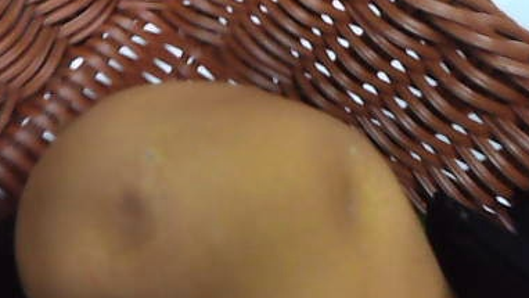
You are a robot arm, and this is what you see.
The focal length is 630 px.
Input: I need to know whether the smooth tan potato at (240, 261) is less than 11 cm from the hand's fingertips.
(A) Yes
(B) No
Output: A
